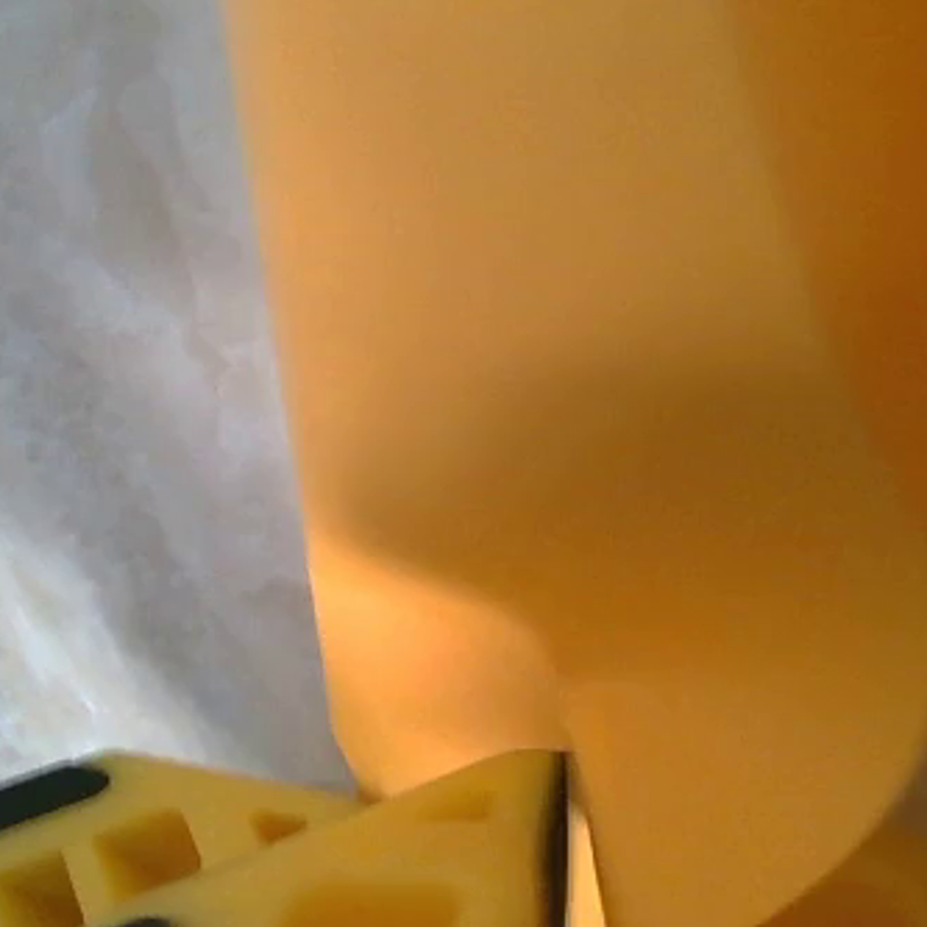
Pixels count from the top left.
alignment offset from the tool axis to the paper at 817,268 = Right: 1.3 centimetres, up: 4.9 centimetres
